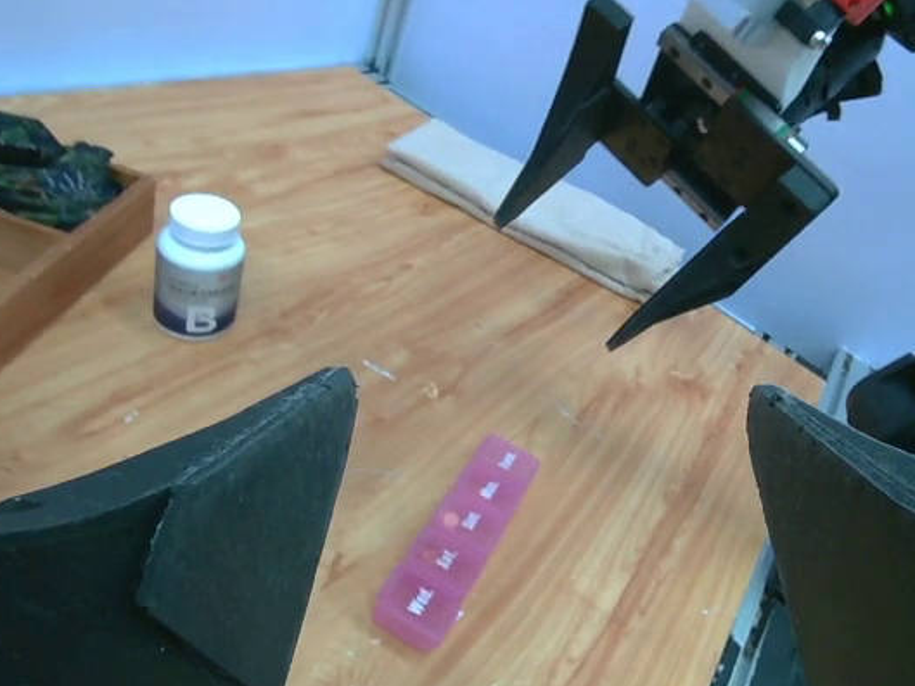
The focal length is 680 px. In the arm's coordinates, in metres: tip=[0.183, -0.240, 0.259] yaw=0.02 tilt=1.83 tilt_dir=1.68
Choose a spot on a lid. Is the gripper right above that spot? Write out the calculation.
Lid: pixel (204, 220)
Going straight down, the gripper lands: below the picture
Error right in the picture ≈ -0.168 m
Error up in the picture ≈ 0.246 m
Picture right, in the arm's axes = (cos(yaw), sin(yaw)) = (cos(0.02), sin(0.02)) = (1.000, 0.020)
Picture up, in the arm's axes = (-sin(yaw), cos(yaw)) = (-0.020, 1.000)
Move = error right * picture right + error up * picture up = -0.168 * (1.000, 0.020) + 0.246 * (-0.020, 1.000) = (-0.173, 0.243) m
Target = tip + move = (0.183, -0.240) + (-0.173, 0.243) = (0.010, 0.003) m
Distance to move = sqrt((-0.173)^2 + 0.243^2) = 0.298 m
Lined up (within 0.02 m)? 0.298 >= 0.02, so no
